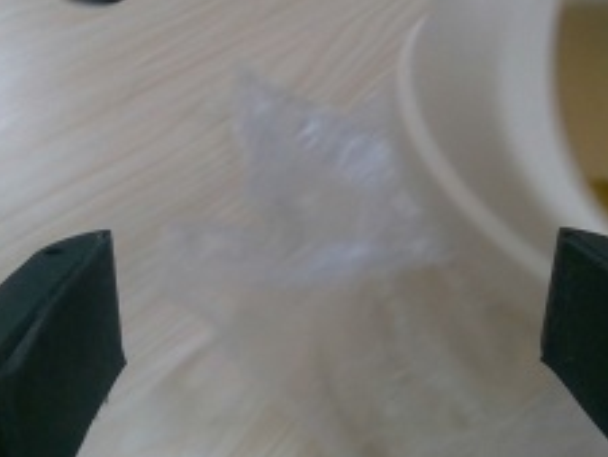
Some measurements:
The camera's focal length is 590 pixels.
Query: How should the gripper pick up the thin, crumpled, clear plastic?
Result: It should pinch a raised fold of the plastic gently and lift slowly so that the material does not slip or tear.
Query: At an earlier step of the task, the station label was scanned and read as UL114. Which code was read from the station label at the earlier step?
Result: The code read from the station label was UL114.
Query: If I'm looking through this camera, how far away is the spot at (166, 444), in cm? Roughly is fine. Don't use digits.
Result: twenty-two centimetres
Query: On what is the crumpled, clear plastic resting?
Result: On a pale, wood-grained surface
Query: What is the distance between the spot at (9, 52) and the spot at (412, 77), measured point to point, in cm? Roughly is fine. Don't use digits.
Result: twenty-nine centimetres
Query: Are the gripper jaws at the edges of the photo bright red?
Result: No, the gripper jaws are dark in colour.
